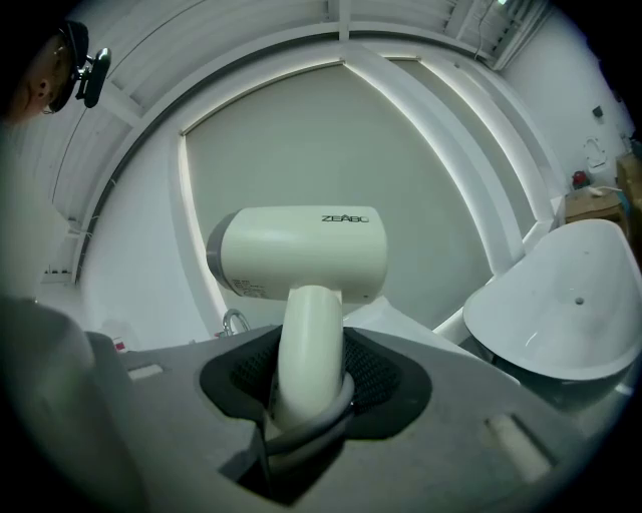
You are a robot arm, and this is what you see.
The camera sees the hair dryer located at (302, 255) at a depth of 3.7 inches.
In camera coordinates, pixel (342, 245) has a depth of 3.7 inches.
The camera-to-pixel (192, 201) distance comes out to 30.6 inches.
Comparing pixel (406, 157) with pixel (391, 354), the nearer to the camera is pixel (391, 354).
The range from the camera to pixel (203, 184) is 30.8 inches.
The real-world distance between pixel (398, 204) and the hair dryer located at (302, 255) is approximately 30.8 inches.
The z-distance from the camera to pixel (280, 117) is 30.1 inches.
